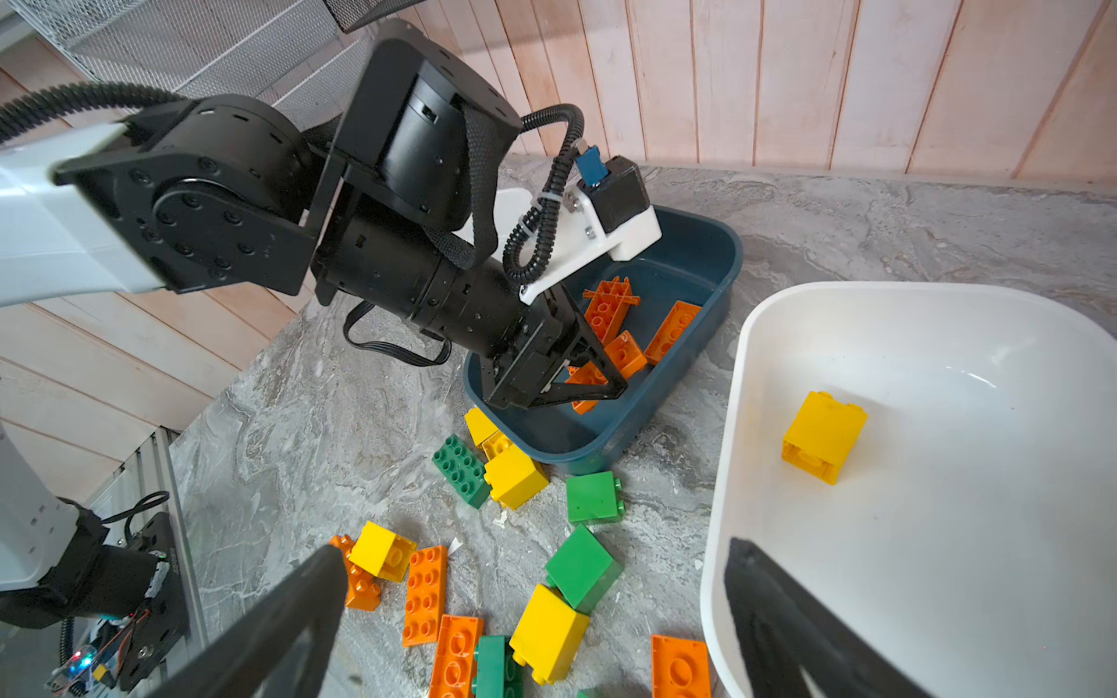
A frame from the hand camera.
[request] As the frame is displayed, does the yellow brick at x=381, y=551 sit down or up from the dark teal plastic tub at x=688, y=267?
[reply] Down.
[request] In the picture, is the white container at x=956, y=546 further left or further right than the dark teal plastic tub at x=688, y=267?
[reply] Right.
[request] For the yellow lego at x=824, y=432 to reach the location of the yellow brick at x=381, y=551, what distances along the camera's left/right, up/down and forward/back are needed? (in mm)
[reply] Left: 308 millimeters; down: 111 millimeters; forward: 84 millimeters.
